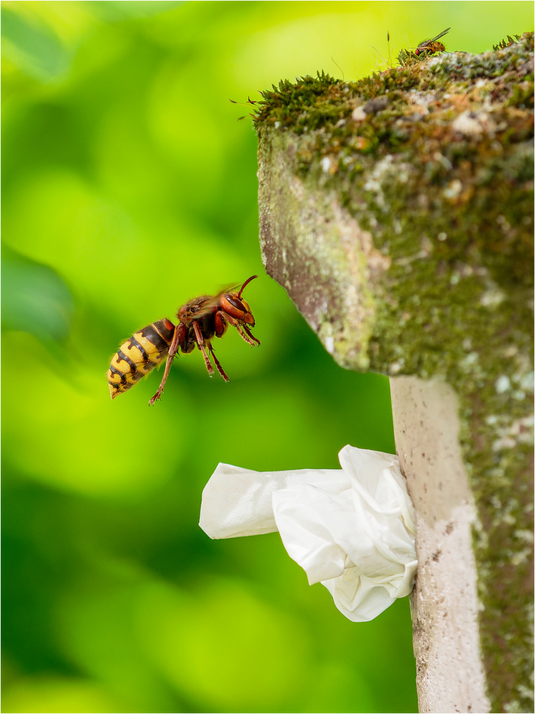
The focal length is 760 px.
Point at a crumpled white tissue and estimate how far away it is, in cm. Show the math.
Location: (327, 525)
Edges: (210, 482), (415, 556)
Apparent size = √((415 - 210)² + (556 - 482)²) = 218 px
True size ≈ 3.0 cm
Distance = focal length · true size / apparent size = 760 · 3.0 / 218 = 10.5 cm
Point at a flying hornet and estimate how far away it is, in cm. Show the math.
Location: (181, 339)
Edges: (107, 379), (257, 276)
Apparent size = √((257 - 107)² + (379 - 276)²) = 182 px
True size ≈ 3.0 cm
Distance = focal length · true size / apparent size = 760 · 3.0 / 182 = 12.5 cm
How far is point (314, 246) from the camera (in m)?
0.089
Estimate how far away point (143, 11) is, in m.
0.151
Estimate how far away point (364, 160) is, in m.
0.084
